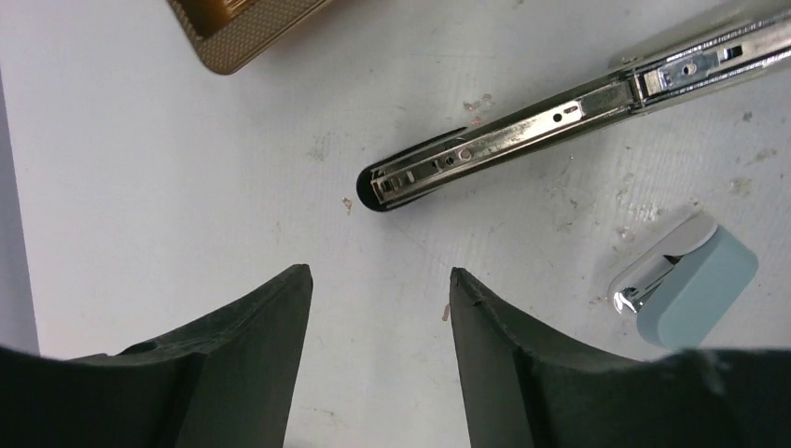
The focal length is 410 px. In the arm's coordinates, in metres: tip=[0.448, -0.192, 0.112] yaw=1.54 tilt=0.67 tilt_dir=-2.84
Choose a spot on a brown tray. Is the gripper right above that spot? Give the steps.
Brown tray: pixel (231, 27)
Going straight down, the gripper lands at: (428, 215)
Gap right in the picture ≈ -0.090 m
Gap up in the picture ≈ 0.099 m
Picture right, in the arm's axes = (cos(yaw), sin(yaw)) = (cos(1.54), sin(1.54)) = (0.031, 1.000)
Picture up, in the arm's axes = (-sin(yaw), cos(yaw)) = (-1.000, 0.031)
Move = gap right · picture right + gap up · picture up = -0.090 · (0.031, 1.000) + 0.099 · (-1.000, 0.031) = (-0.102, -0.087) m
Target = tip + move = (0.448, -0.192) + (-0.102, -0.087) = (0.346, -0.279) m
Distance to move = √((-0.102)² + (-0.087)²) = 0.134 m
Lined up (within 0.02 m)? 0.134 ≥ 0.02, so no
